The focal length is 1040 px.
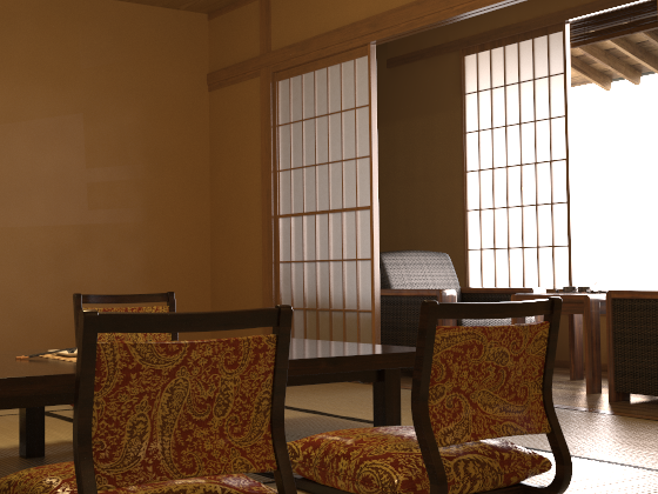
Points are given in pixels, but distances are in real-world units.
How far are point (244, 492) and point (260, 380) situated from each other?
27cm

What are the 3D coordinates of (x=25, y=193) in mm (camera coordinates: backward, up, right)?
(-6557, 342, -1944)

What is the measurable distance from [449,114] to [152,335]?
3.87 metres

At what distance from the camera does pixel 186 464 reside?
2.15 meters

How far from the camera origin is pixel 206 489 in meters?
2.32

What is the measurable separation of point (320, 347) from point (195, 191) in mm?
3798

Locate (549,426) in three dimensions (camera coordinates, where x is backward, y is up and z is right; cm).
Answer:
(-283, -48, 58)

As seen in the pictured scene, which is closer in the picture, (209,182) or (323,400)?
(323,400)

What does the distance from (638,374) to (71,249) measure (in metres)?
3.65

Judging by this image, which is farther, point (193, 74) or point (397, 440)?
point (193, 74)

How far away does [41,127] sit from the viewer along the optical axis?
21.8 feet

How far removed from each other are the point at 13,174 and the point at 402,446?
4.43m

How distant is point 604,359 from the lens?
6.72 meters

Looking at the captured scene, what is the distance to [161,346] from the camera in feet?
6.96

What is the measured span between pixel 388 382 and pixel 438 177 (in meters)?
4.57

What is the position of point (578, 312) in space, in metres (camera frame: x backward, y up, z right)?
(-5.49, -0.34, 1.29)

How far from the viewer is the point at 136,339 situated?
15.3 feet

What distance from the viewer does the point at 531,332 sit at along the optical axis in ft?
9.12

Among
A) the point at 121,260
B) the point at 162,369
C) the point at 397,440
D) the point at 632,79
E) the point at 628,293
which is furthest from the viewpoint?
the point at 632,79

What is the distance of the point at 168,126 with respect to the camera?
720cm

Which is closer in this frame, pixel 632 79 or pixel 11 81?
pixel 11 81

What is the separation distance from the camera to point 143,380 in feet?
6.95

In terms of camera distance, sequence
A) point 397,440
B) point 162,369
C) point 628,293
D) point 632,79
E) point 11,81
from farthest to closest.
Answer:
point 632,79 > point 11,81 > point 628,293 > point 397,440 > point 162,369
